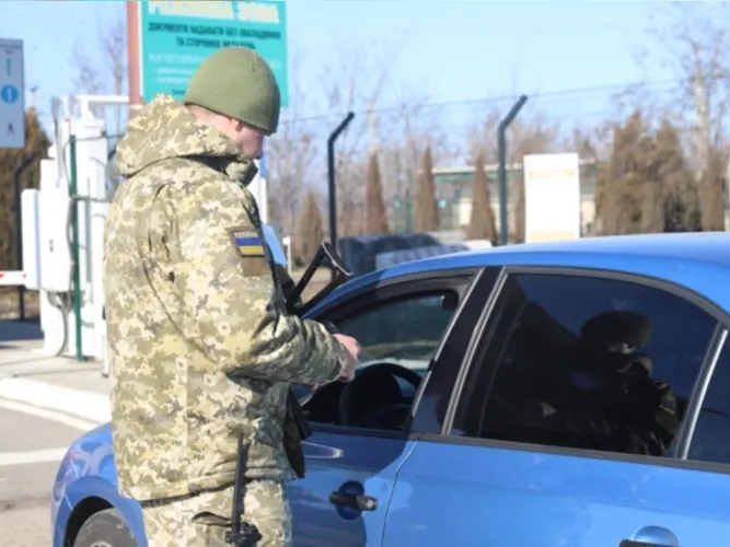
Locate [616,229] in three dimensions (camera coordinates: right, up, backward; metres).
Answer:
(3.43, 0.60, -16.30)

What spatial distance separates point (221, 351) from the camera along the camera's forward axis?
257 centimetres

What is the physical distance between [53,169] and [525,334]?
12214mm

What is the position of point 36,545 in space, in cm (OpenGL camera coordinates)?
(-175, -145, -634)

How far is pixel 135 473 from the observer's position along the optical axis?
8.99 feet

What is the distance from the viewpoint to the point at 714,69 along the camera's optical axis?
14.4 meters

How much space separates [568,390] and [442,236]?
1516 cm

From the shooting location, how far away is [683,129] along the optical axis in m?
16.2

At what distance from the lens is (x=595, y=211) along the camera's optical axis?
16478 mm

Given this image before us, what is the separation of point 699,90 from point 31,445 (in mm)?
9628

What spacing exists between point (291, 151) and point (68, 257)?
9568mm

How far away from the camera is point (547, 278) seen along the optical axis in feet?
10.5

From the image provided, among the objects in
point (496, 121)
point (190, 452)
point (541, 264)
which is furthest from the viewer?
point (496, 121)

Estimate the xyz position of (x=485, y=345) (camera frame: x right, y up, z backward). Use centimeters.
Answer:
(33, -19, -324)

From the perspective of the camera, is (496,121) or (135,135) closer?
(135,135)

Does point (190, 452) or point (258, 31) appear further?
point (258, 31)

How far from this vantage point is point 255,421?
8.86 feet

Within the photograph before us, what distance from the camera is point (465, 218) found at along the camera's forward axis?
19.3m

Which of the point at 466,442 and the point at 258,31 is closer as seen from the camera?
the point at 466,442

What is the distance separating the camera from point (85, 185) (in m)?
13.4

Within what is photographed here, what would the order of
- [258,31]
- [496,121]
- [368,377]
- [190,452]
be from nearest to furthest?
1. [190,452]
2. [368,377]
3. [258,31]
4. [496,121]

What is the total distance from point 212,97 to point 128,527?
168cm

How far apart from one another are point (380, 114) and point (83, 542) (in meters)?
20.3
